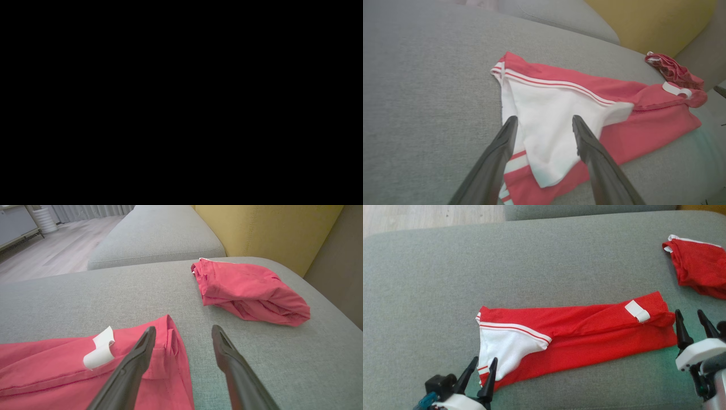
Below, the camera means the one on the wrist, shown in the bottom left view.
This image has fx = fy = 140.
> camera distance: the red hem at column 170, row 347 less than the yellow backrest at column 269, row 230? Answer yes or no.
Yes.
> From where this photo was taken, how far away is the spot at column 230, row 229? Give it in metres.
Its depth is about 0.515 metres.
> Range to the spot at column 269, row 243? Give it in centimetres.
The camera is 44.4 centimetres from the spot at column 269, row 243.
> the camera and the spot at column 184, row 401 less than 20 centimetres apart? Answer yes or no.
Yes.
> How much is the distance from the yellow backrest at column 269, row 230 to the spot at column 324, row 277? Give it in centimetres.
I get 28.8 centimetres.
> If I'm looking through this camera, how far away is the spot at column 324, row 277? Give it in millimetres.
Estimated at 489 millimetres.
